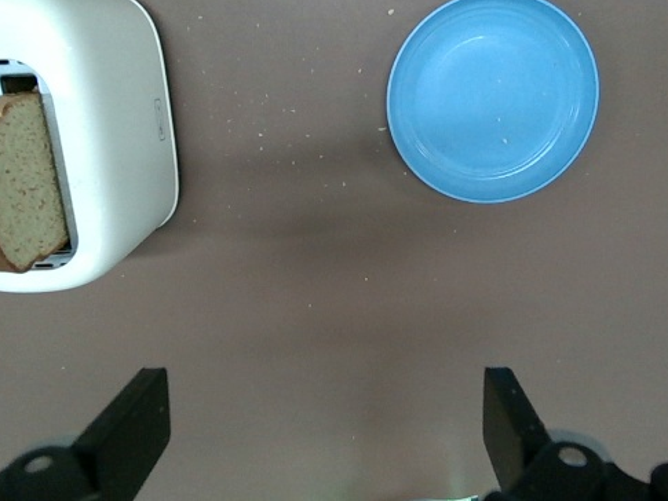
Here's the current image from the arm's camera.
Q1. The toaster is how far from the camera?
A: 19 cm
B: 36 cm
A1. B

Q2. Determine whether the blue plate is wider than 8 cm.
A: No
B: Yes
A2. B

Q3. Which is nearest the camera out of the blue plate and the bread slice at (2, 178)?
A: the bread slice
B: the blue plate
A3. A

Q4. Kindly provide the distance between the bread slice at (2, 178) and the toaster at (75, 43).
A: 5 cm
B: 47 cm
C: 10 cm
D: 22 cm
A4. C

